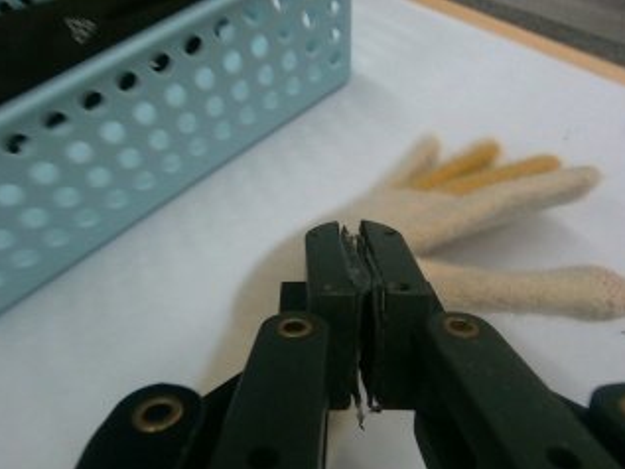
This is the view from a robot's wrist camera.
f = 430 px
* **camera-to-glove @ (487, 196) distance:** 17.2 cm
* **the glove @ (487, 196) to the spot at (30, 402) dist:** 20.2 cm
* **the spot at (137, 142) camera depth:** 18.3 cm
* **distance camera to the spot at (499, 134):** 21.9 cm
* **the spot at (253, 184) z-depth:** 21.8 cm
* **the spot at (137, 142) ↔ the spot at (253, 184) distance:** 5.9 cm
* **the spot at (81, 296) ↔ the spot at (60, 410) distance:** 5.0 cm
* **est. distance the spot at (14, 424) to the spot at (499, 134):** 25.2 cm
